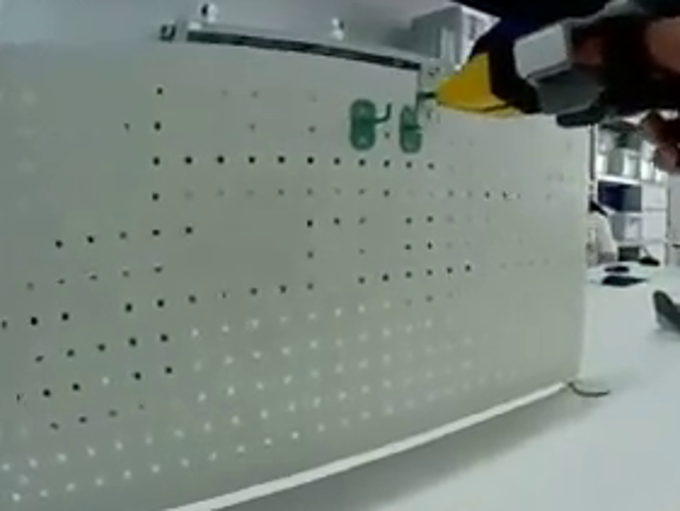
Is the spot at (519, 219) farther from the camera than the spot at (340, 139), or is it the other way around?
The spot at (519, 219) is farther.
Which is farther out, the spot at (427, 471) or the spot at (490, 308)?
the spot at (490, 308)
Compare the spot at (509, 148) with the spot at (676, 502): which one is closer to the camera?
That would be the spot at (676, 502).
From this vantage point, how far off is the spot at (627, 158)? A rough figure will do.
Close to 3.70 m.
